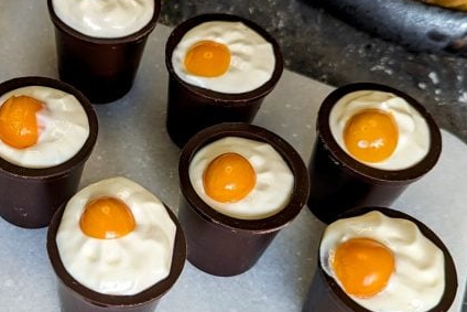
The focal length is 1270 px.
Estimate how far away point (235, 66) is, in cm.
44.1
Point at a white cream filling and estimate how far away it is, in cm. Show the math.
Position in the image: (408, 259)
Opposite edges: (336, 221), (440, 299)
Apparent size = √((440 - 336)² + (299 - 221)²) = 130 px
True size ≈ 4.1 cm
Depth = focal length × true size / apparent size = 1270 × 4.1 / 130 = 40.1 cm
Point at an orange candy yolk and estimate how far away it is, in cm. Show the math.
Position in the image: (362, 266)
Opposite edges: (332, 258), (391, 273)
Apparent size = √((391 - 332)² + (273 - 258)²) = 61 px
True size ≈ 1.9 cm
Depth = focal length × true size / apparent size = 1270 × 1.9 / 61 = 39.6 cm
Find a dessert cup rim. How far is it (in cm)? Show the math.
Position in the image: (117, 298)
Opposite edges: (51, 264), (181, 272)
Apparent size = √((181 - 51)² + (272 - 264)²) = 130 px
True size ≈ 4.0 cm
Depth = focal length × true size / apparent size = 1270 × 4.0 / 130 = 39.1 cm
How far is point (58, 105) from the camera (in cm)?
42.8
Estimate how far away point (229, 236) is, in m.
0.41
